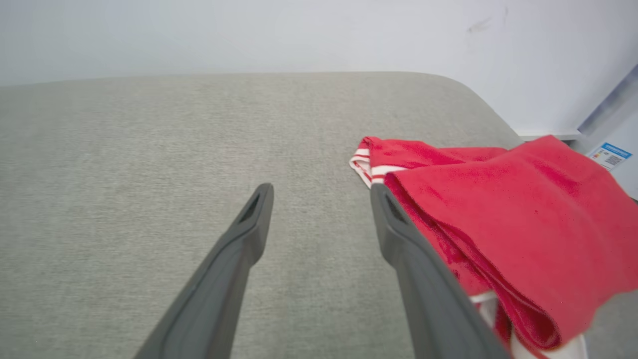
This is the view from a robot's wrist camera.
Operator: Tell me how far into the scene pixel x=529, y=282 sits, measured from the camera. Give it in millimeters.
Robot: 122mm
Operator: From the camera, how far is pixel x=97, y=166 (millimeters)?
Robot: 214mm
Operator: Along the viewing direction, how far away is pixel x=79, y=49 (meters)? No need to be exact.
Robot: 0.46m
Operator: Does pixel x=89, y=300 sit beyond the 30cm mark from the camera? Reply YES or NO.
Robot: NO
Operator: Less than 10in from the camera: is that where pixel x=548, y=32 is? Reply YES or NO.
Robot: NO
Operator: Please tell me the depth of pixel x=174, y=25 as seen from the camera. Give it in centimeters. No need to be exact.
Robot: 45cm
